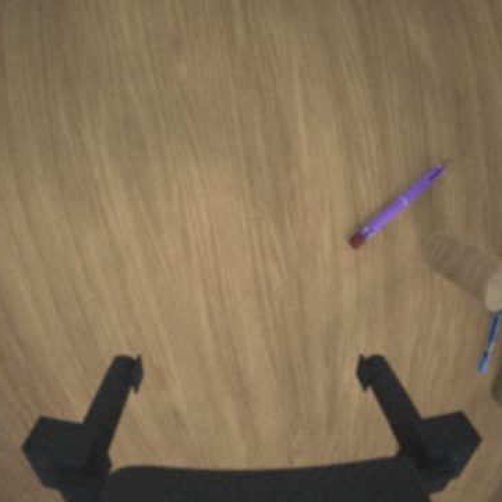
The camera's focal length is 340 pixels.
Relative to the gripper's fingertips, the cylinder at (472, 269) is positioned 13.0 centimetres to the right, 3.2 centimetres up and 3.1 centimetres forward.
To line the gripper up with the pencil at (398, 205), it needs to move 9.8 centimetres to the right.
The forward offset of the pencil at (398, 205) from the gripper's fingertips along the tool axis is 7.8 centimetres.
